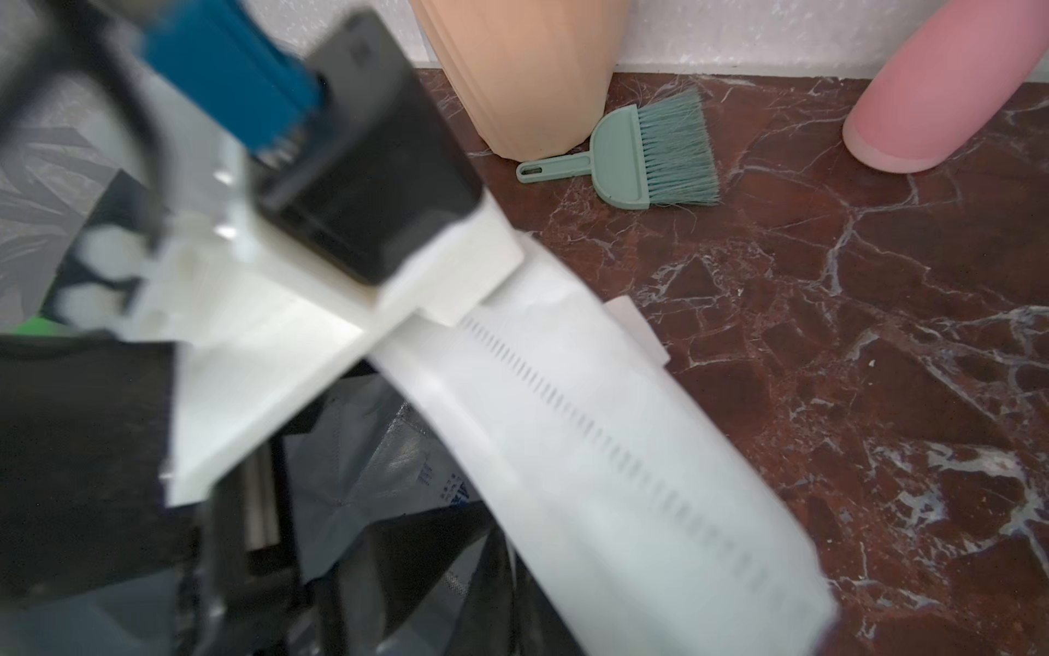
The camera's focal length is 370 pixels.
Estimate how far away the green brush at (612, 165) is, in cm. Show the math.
Real size ≈ 16.4 cm
Edge pixels: (544, 180), (709, 145)
Size in pixels = √((709 − 544)² + (180 − 145)²) = 169 px
Distance from the camera = focal length × real size / size in pixels = 370 × 16.4 / 169 = 35.9 cm
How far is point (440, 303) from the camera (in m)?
0.079
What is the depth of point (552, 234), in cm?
37.9
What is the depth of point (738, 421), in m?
0.290
